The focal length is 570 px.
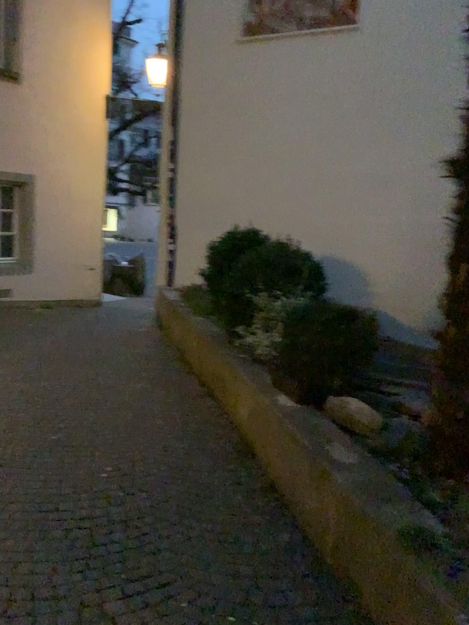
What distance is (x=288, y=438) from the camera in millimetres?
3059

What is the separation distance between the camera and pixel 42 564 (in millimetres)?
2403

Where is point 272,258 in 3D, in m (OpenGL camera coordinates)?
(0.33, 0.47, -4.96)

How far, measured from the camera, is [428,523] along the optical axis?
1.83 meters

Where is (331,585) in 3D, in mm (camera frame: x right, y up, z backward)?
(385, -1081, -2290)

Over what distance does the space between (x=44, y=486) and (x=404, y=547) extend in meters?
1.99

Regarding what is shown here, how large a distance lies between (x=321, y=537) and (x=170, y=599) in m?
0.69

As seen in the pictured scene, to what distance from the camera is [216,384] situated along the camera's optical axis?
4.41 meters

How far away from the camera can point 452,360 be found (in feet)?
8.41

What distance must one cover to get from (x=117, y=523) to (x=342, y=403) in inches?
53.3

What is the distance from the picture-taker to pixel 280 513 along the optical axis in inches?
113

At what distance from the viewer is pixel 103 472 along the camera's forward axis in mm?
3302

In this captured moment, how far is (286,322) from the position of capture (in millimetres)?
3973

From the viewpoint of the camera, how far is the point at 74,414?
4.25 metres

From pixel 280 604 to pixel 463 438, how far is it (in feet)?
3.52

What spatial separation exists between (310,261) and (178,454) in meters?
2.15

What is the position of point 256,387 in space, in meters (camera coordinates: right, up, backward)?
(0.15, -0.49, -3.78)

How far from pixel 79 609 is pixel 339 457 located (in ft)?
4.07
